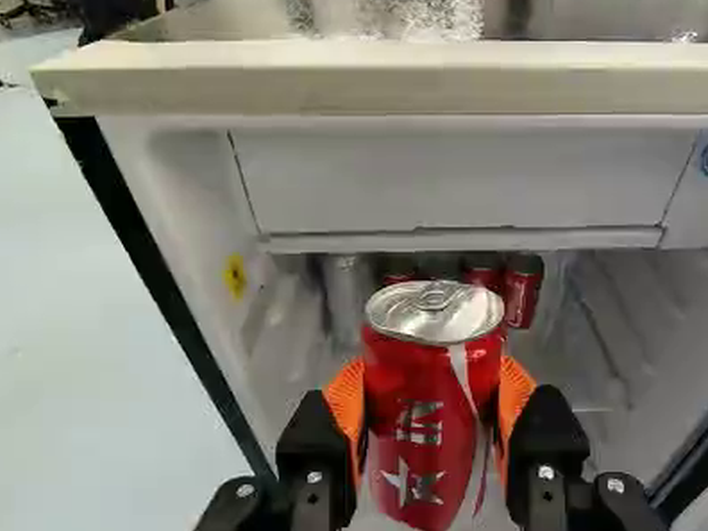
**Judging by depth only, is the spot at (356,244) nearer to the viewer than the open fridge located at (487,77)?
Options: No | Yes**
No

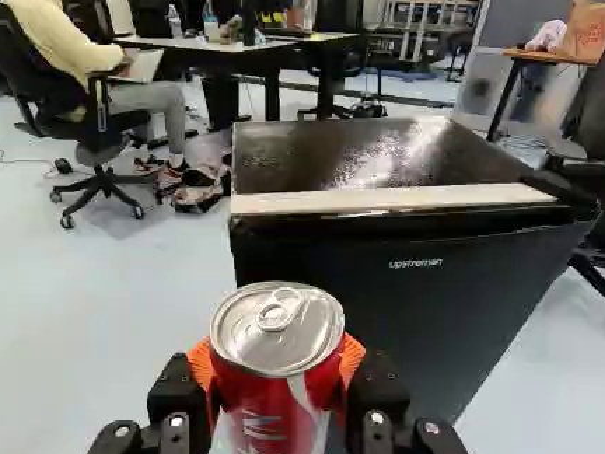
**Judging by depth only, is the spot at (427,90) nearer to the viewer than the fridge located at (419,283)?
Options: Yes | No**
No

